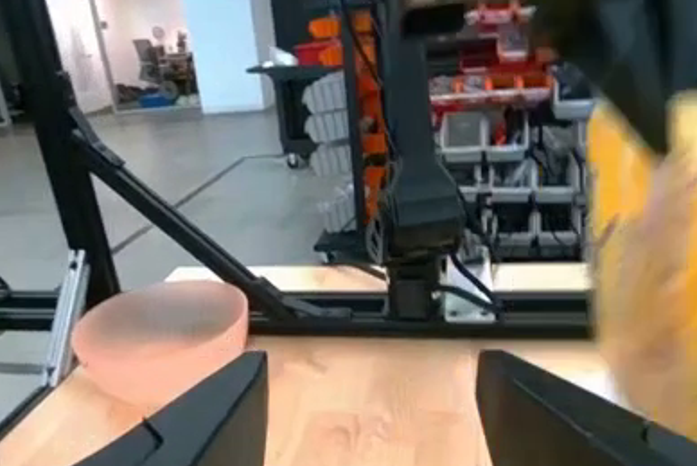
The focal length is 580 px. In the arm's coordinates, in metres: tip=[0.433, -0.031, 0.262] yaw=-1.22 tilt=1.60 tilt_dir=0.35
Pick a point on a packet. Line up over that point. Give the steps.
Packet: pixel (681, 288)
Going straight down, the gripper lands: below the image
Gap right in the image: about 0.111 m
Gap up in the image: about 0.085 m
Image right, in the arm's axes = (cos(yaw), sin(yaw)) = (cos(-1.22), sin(-1.22)) = (0.344, -0.939)
Image up, in the arm's axes = (-sin(yaw), cos(yaw)) = (0.939, 0.344)
Move = gap right * image right + gap up * image up = 0.111 * (0.344, -0.939) + 0.085 * (0.939, 0.344) = (0.118, -0.075) m
New position = tip + move = (0.433, -0.031) + (0.118, -0.075) = (0.551, -0.106) m
Length of the move = sqrt(0.118^2 + (-0.075)^2) = 0.140 m
Lined up before moving (within 0.02 m)? 0.140 >= 0.02, so no
